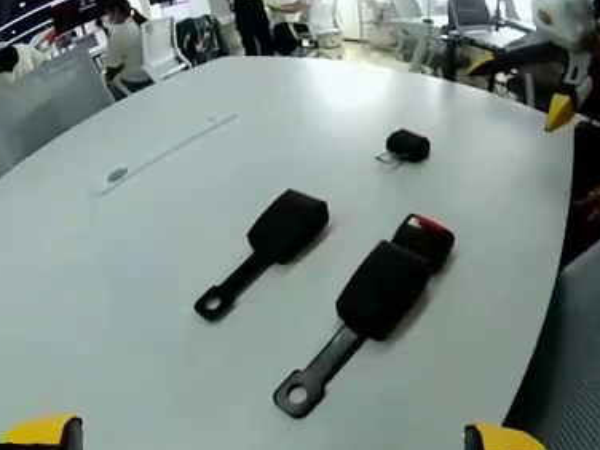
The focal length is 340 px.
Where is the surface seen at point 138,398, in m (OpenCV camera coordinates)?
(-0.129, 0.138, 0.224)

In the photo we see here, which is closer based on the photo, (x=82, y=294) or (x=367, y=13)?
(x=82, y=294)

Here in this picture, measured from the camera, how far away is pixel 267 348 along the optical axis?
25.2 cm

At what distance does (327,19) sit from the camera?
3.315m

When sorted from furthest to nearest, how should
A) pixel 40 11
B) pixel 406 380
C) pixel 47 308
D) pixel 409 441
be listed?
pixel 40 11, pixel 47 308, pixel 406 380, pixel 409 441

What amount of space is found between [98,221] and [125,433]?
1.023ft

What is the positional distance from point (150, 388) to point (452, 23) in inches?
41.65

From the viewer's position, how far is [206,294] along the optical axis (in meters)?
0.288

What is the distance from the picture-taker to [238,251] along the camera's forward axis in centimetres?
33.7

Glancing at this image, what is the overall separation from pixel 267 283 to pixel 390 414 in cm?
15.7

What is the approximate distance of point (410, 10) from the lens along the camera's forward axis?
80.22 inches

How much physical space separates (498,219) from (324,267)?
20.8 cm

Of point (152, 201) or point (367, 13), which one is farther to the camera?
point (367, 13)

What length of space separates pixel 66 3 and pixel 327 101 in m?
3.743

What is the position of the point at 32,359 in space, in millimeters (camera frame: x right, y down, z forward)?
(-279, 135, 252)

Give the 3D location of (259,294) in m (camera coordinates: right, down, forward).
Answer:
(-0.036, 0.061, 0.294)

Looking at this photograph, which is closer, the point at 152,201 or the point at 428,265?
the point at 428,265

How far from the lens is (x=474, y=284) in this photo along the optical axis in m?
0.275

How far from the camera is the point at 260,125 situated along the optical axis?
22.02 inches

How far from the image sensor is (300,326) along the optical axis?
0.870ft

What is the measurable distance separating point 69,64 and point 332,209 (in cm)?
103.3

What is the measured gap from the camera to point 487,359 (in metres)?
0.221

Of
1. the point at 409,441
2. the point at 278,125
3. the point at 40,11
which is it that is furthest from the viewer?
the point at 40,11
